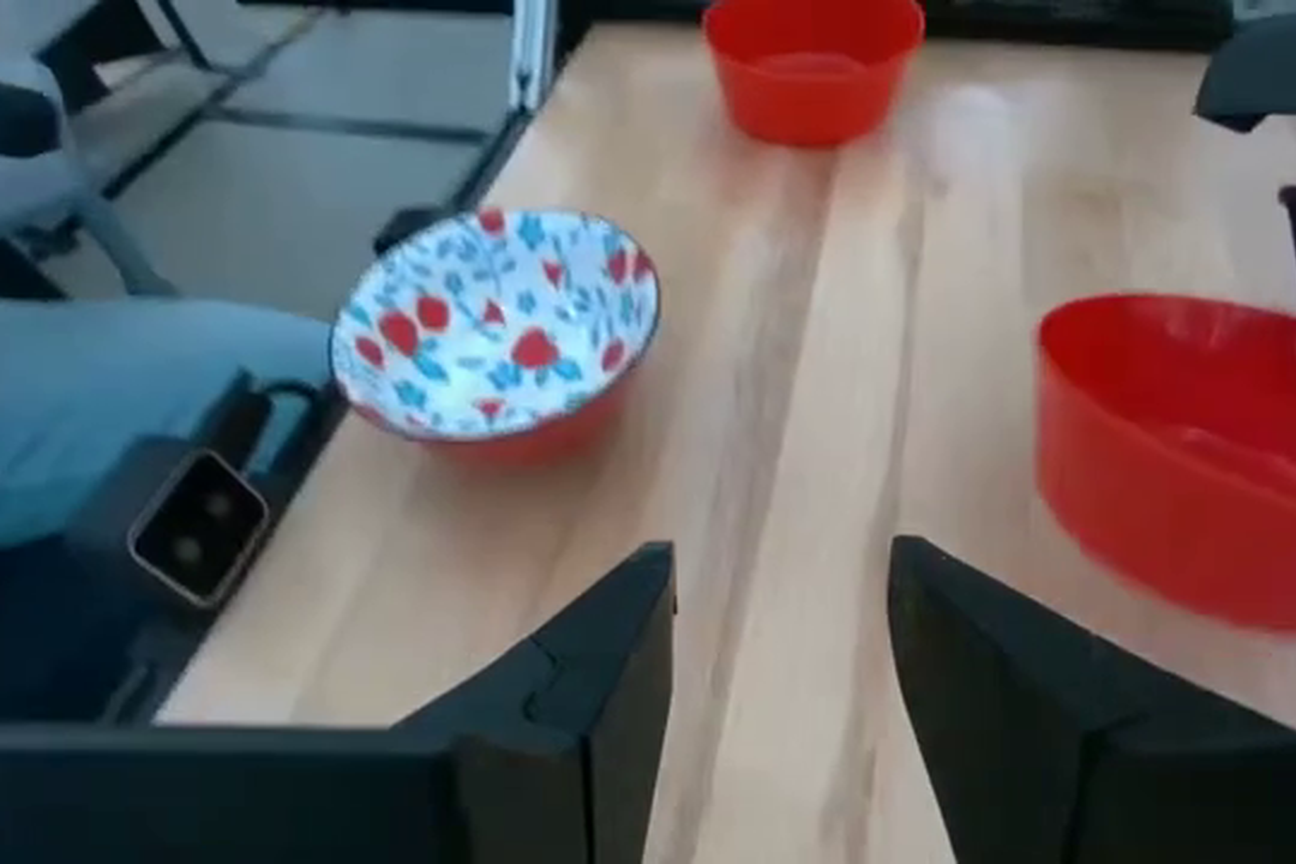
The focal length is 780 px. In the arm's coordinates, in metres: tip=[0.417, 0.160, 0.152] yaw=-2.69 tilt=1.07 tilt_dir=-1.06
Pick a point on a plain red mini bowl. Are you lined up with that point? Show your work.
Plain red mini bowl: at (1280, 536)
Spot straight below the gripper: (784, 836)
Gap right in the picture ≈ 0.109 m
Gap up in the picture ≈ 0.035 m
Picture right, in the arm's axes = (cos(yaw), sin(yaw)) = (cos(-2.69), sin(-2.69)) = (-0.900, -0.436)
Picture up, in the arm's axes = (-sin(yaw), cos(yaw)) = (0.436, -0.900)
Move = gap right · picture right + gap up · picture up = 0.109 · (-0.900, -0.436) + 0.035 · (0.436, -0.900) = (-0.083, -0.079) m
Goal = tip + move = (0.417, 0.160) + (-0.083, -0.079) = (0.334, 0.081) m
Distance to move = √((-0.083)² + (-0.079)²) = 0.115 m
Lined up (within 0.02 m)? 0.115 ≥ 0.02, so no
